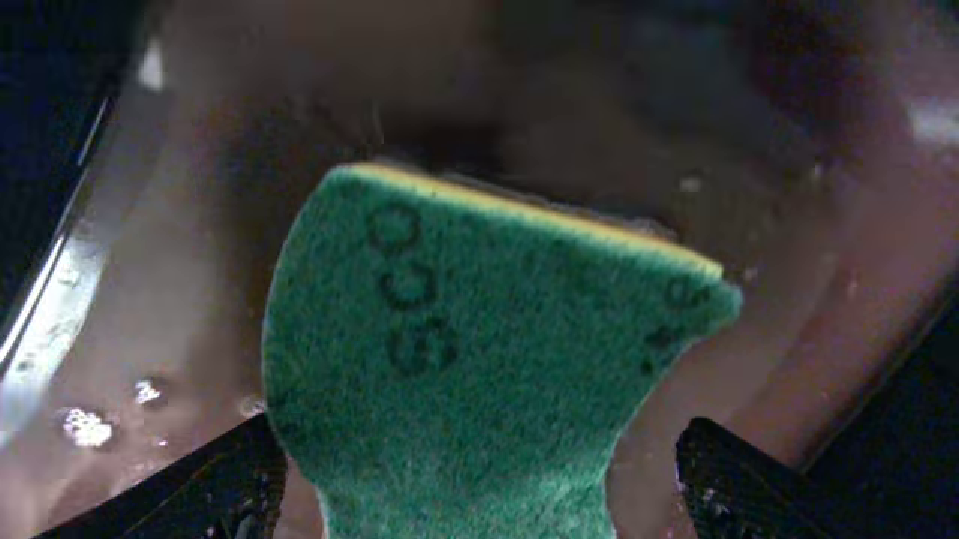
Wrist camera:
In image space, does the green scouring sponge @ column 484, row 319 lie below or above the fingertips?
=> above
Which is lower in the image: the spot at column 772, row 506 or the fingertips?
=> the spot at column 772, row 506
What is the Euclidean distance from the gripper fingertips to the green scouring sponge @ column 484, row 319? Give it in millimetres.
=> 34 mm
